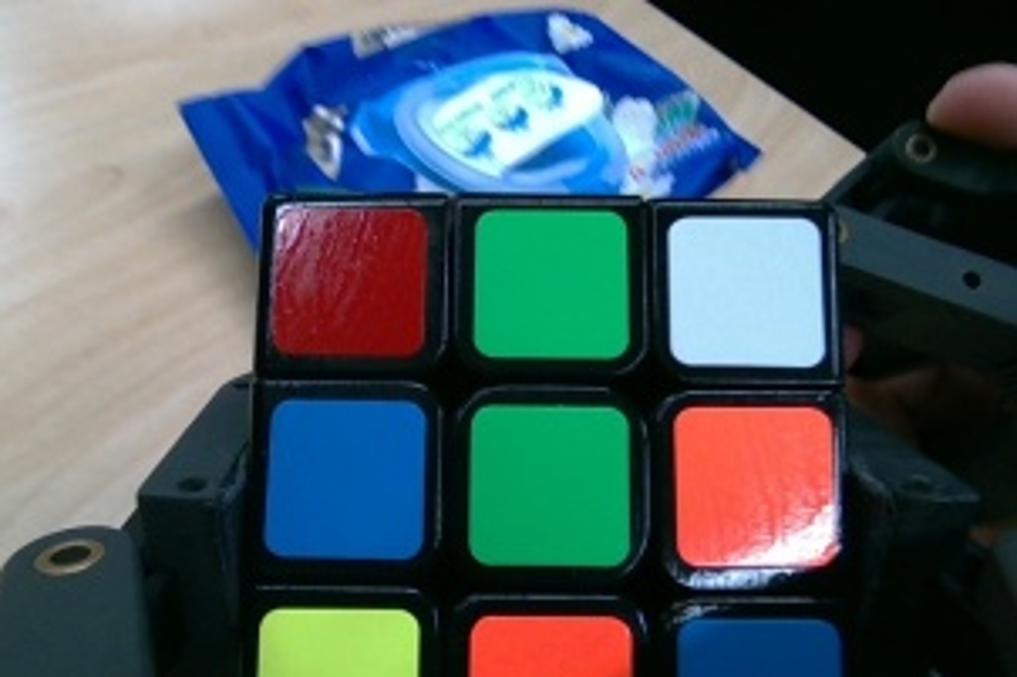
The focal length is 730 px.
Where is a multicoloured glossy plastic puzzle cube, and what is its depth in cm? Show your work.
Pixel: (547, 564)
Edge pixels: (250, 494), (840, 501)
Size in the image = √((840 - 250)² + (501 - 494)²) = 590 px
Actual size ≈ 6.1 cm
Distance from the camera = focal length · actual size / size in the image = 730 · 6.1 / 590 = 7.5 cm
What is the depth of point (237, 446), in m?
0.084
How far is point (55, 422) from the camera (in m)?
0.203
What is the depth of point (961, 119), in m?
0.126
